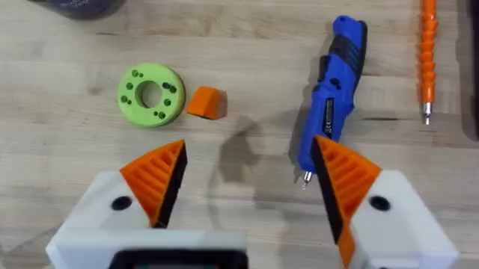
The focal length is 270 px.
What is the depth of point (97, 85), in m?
0.397
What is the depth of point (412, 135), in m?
0.368
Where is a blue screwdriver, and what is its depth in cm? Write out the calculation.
Location: (341, 64)
Edges: (312, 99), (352, 109)
Apparent size = sqrt((352 - 312)^2 + (109 - 99)^2) = 41 px
Physical size: about 5.3 cm
Distance = focal length * physical size / apparent size = 270 * 5.3 / 41 = 34.9 cm
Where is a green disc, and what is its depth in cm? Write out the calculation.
Location: (147, 73)
Edges: (117, 94), (184, 94)
Apparent size = 184 - 117 = 67 px
Physical size: about 9.2 cm
Distance = focal length * physical size / apparent size = 270 * 9.2 / 67 = 37.1 cm
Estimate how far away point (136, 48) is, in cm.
39.4
